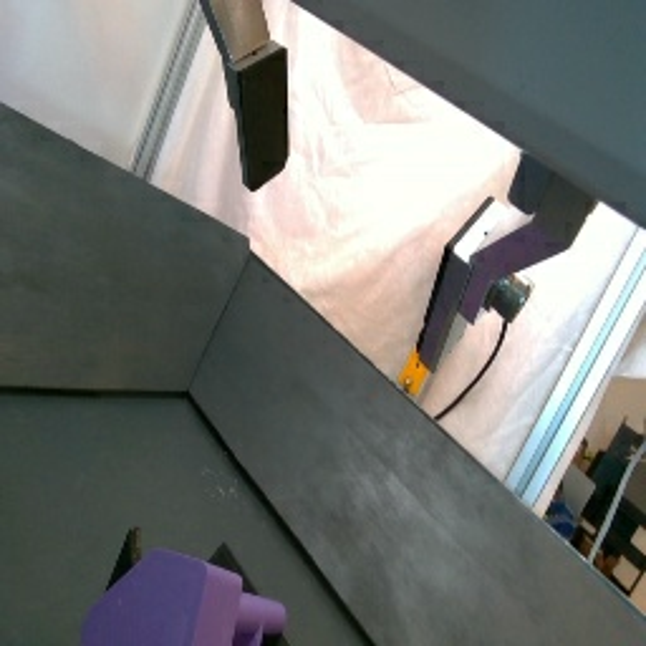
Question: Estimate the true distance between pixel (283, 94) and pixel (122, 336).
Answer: about 37.9 cm

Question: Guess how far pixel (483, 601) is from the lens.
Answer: about 39.0 cm

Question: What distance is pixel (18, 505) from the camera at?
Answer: about 28.4 cm

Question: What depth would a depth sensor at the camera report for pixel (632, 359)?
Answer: about 47.5 cm

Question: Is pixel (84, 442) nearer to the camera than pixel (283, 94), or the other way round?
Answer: pixel (283, 94)

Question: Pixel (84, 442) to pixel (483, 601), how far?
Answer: about 40.3 cm

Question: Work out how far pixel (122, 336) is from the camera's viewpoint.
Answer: about 45.2 cm

